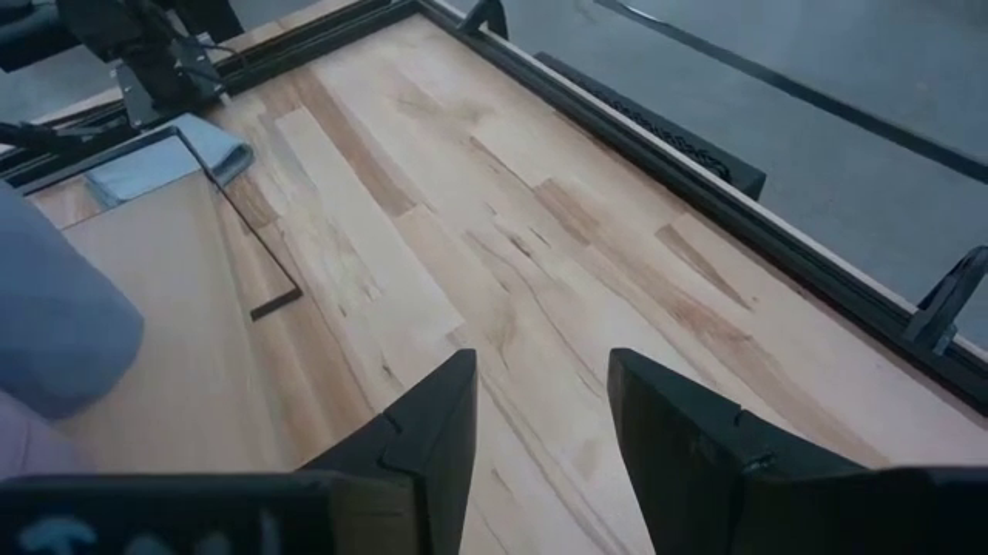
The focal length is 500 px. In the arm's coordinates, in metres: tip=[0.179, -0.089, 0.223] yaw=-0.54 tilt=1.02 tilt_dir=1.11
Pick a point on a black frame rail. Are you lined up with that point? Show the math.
Black frame rail: pixel (954, 367)
Spot straight below the gripper: (560, 554)
Offset right in the image ≈ 0.259 m
Offset up in the image ≈ 0.098 m
Image right, in the arm's axes = (cos(yaw), sin(yaw)) = (cos(-0.54), sin(-0.54)) = (0.858, -0.514)
Image up, in the arm's axes = (-sin(yaw), cos(yaw)) = (0.514, 0.858)
Move = offset right × image right + offset up × image up = 0.259 × (0.858, -0.514) + 0.098 × (0.514, 0.858) = (0.273, -0.049) m
New position = tip + move = (0.179, -0.089) + (0.273, -0.049) = (0.452, -0.138) m
Length of the move = √(0.273² + (-0.049)²) = 0.277 m
Lined up (within 0.02 m)? 0.277 ≥ 0.02, so no
